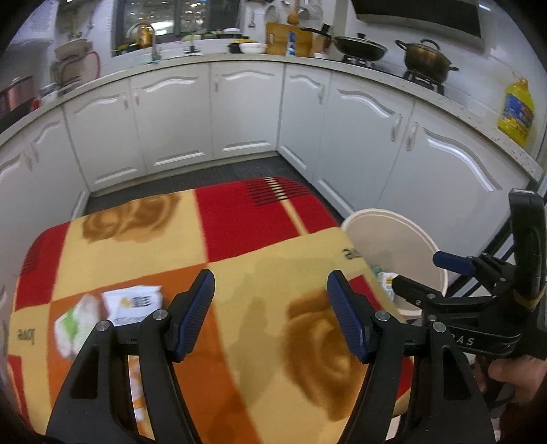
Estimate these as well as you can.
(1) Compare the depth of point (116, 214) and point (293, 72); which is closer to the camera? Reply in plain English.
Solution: Point (116, 214), by the look of it.
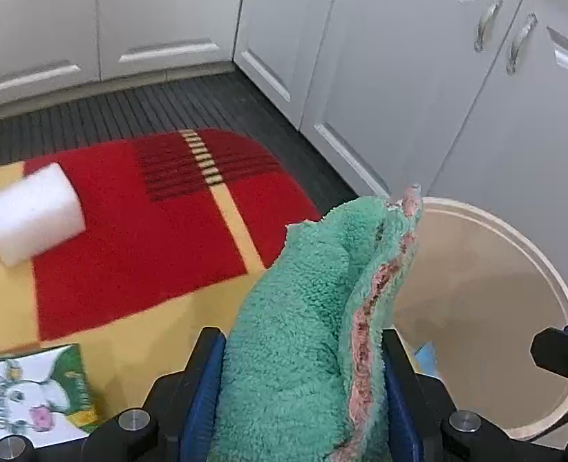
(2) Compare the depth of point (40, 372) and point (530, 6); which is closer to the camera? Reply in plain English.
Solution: Point (40, 372), by the look of it.
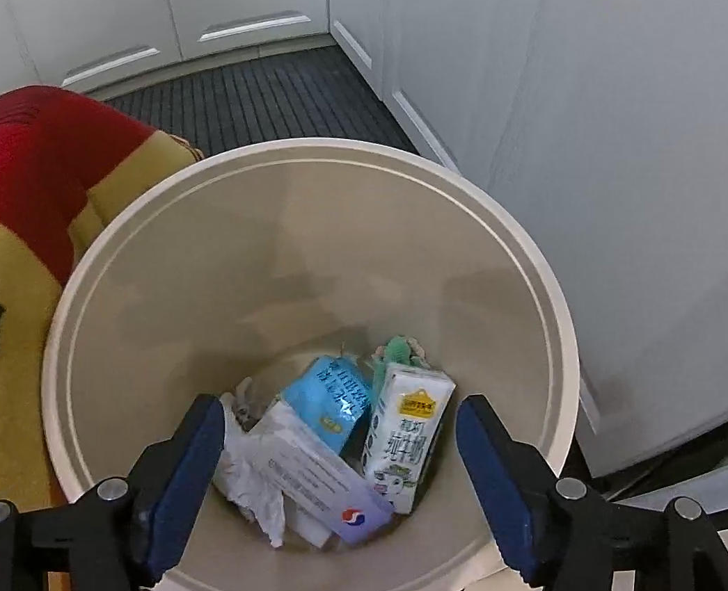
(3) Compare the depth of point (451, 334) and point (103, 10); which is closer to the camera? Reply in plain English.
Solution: Point (451, 334), by the look of it.
